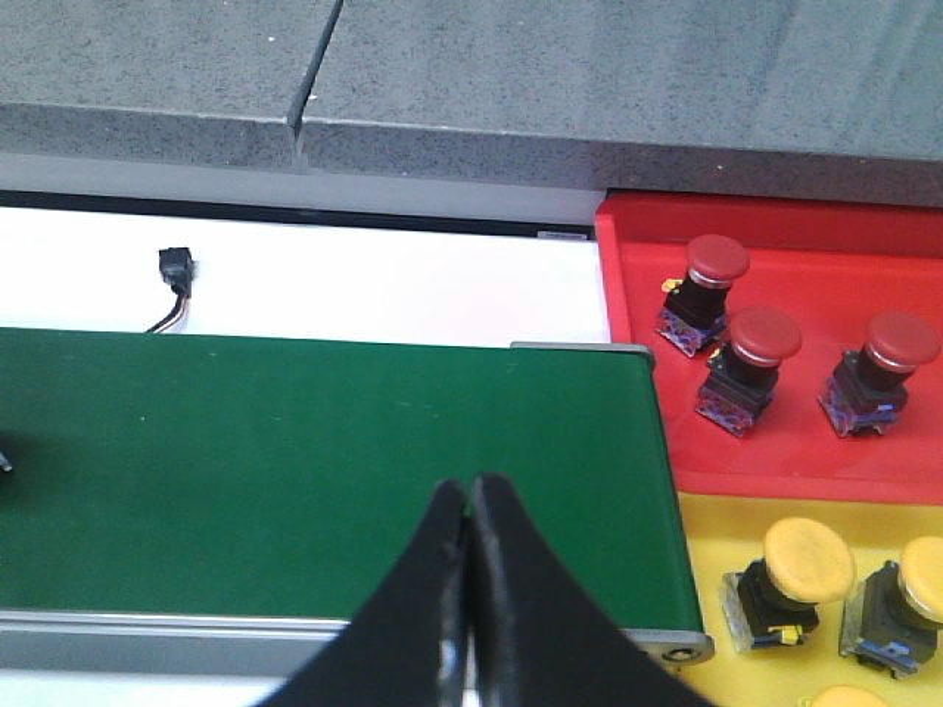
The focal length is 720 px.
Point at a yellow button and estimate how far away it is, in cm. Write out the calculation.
Position in the image: (811, 563)
Endpoints: (765, 560), (853, 560)
Span in the image = 853 - 765 = 88 px
Physical span ≈ 3.7 cm
Depth = focal length × physical span / span in the image = 720 × 3.7 / 88 = 30.3 cm
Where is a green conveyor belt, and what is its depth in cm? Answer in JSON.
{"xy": [201, 475], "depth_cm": 33.3}
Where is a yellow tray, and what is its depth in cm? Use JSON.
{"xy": [725, 526], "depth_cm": 38.9}
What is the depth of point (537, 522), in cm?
32.5
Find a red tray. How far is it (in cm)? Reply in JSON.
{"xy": [833, 264], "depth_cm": 54.4}
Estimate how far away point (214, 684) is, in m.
0.336
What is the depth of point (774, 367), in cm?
39.9
